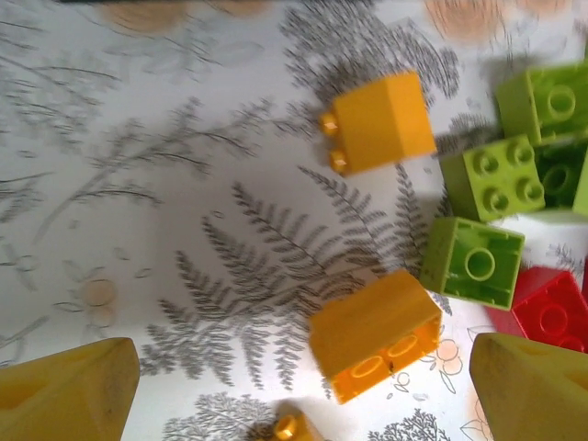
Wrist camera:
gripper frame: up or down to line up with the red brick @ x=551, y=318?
down

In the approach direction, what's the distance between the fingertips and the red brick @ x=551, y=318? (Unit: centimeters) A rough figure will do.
roughly 5cm

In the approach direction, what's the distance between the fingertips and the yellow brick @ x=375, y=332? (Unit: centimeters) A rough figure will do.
roughly 3cm

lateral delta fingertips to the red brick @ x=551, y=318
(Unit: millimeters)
106mm to the right

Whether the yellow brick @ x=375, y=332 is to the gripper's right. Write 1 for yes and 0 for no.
1

